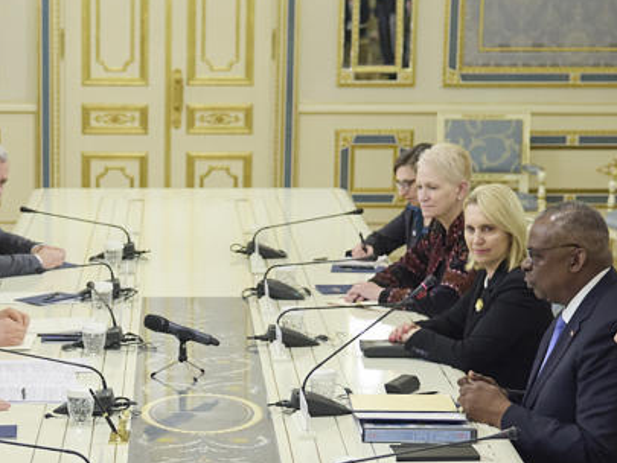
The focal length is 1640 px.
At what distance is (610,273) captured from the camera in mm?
4090

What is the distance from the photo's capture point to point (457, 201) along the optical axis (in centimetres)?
566

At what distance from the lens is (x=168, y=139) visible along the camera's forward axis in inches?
382

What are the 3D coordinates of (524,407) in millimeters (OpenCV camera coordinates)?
(545, 444, 4159)

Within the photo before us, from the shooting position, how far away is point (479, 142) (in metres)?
9.54

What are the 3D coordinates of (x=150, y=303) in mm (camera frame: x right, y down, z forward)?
(-526, 240, 5435)

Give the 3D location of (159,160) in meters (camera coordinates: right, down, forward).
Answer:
(-0.89, -0.42, 9.75)

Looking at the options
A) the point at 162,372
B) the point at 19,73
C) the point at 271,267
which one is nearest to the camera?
the point at 162,372

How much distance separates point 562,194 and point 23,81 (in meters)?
3.26

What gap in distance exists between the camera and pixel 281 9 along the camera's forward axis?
31.4 ft

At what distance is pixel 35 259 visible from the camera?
236 inches

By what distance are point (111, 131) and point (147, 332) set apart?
4.81 metres

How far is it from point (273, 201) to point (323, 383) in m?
3.60

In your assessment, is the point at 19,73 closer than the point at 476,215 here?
No

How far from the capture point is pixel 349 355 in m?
4.79

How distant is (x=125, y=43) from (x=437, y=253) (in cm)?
428

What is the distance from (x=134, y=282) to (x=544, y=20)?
181 inches

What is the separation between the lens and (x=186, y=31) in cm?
959

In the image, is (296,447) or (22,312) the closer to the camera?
(296,447)

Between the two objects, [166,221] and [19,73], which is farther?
[19,73]

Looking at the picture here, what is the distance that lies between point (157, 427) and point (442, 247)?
1.99 metres

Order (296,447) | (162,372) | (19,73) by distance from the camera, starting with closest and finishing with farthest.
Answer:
(296,447), (162,372), (19,73)

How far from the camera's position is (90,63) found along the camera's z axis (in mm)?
9567
